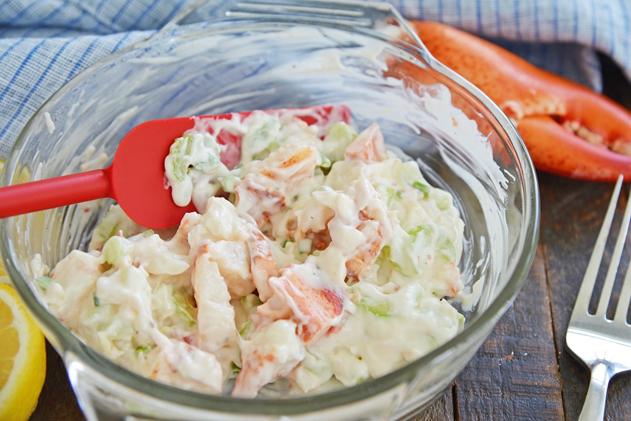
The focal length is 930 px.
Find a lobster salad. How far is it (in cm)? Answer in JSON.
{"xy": [271, 263], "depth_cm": 26.7}
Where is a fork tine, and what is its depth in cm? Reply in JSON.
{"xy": [597, 255], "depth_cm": 31.7}
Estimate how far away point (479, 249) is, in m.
0.302
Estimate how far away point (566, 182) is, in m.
0.358
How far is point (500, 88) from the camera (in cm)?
36.6
